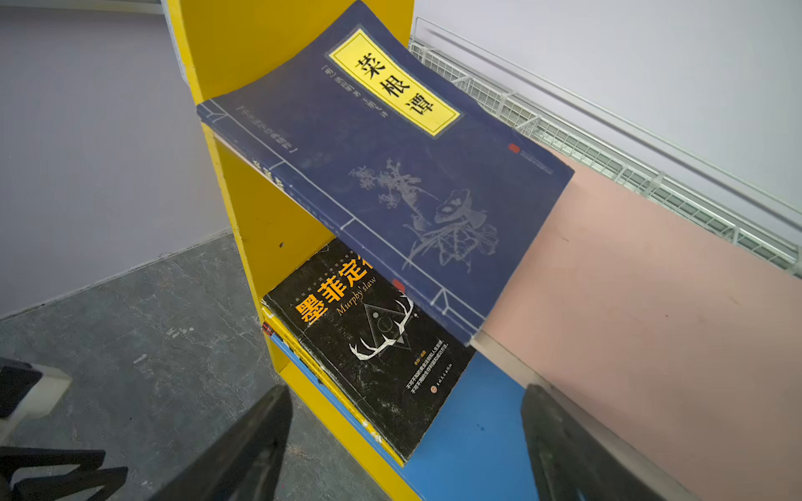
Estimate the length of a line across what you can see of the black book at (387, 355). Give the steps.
Actual size ≈ 20.8 cm
Edge pixels: (301, 266), (439, 409)
Size in pixels = √((439 − 301)² + (409 − 266)²) = 199 px
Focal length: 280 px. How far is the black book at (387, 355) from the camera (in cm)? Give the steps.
Distance from the camera = focal length × actual size / size in pixels = 280 × 20.8 / 199 = 29.3 cm
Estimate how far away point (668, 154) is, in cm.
30.3
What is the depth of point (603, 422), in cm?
10.1
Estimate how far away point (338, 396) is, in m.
0.295
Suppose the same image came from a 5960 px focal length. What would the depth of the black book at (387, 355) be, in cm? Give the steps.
Distance from the camera = focal length × actual size / size in pixels = 5960 × 20.8 / 199 = 623.0 cm
